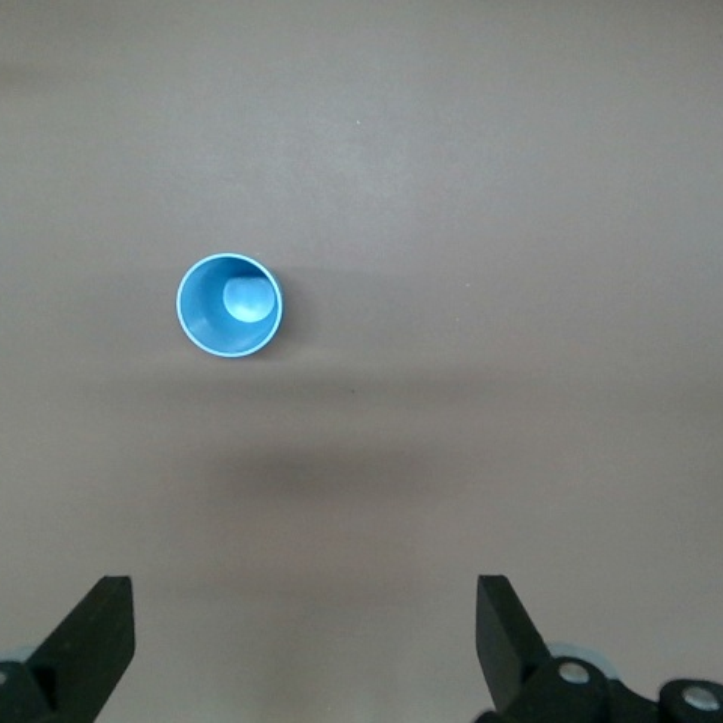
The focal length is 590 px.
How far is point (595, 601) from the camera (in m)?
0.613
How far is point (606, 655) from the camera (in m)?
0.627
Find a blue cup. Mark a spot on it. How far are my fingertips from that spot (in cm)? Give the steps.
Where the fingertips would meet: pixel (306, 588), depth: about 16.4 cm
Blue cup: pixel (229, 297), depth: about 53.6 cm
Forward = object depth - fingertip depth = 53.6 - 16.4 = 37.2 cm
Right of the fingertips: about -9.4 cm
Down from the fingertips: about -12.7 cm
Total distance = sqrt(forward^2 + right^2 + down^2) = sqrt(37.2^2 + (-9.4)^2 + (-12.7)^2) = 40.4 cm
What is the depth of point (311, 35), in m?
0.495
